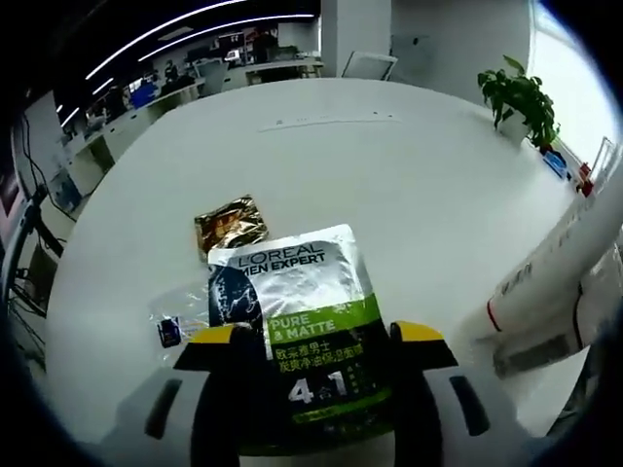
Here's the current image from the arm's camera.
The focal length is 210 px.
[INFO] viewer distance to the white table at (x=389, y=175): 22.2 cm
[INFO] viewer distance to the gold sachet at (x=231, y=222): 17.8 cm
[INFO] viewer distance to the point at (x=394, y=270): 14.6 cm
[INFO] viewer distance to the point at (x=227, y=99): 54.1 cm
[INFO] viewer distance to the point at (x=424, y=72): 190.7 cm
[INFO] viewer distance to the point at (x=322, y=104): 41.1 cm
